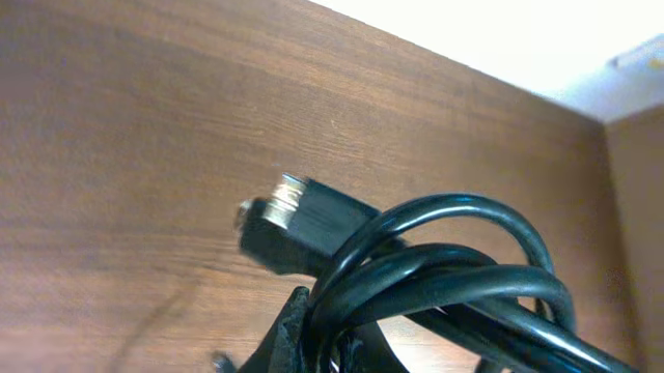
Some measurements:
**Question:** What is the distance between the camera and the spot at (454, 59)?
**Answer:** Roughly 63.2 centimetres

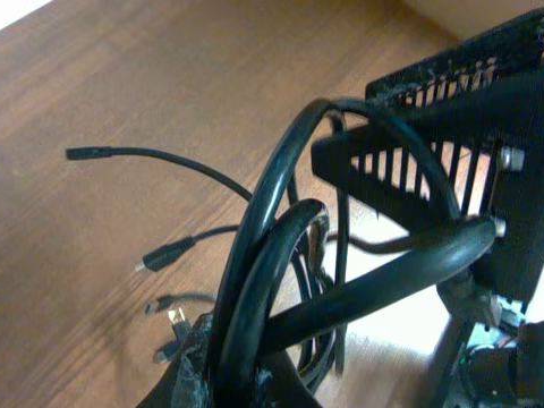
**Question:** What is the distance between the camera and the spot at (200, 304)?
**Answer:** Roughly 41.2 centimetres

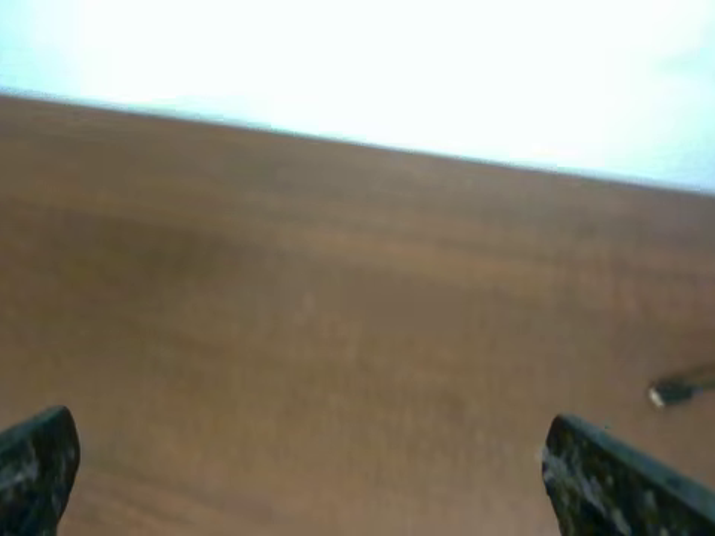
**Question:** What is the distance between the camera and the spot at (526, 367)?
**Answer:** Roughly 41.5 centimetres

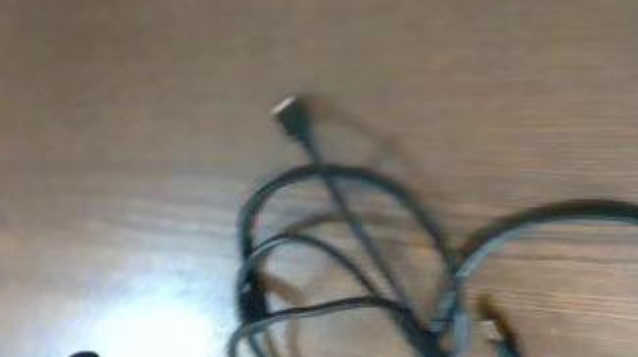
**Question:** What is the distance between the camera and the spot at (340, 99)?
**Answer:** Roughly 35.8 centimetres

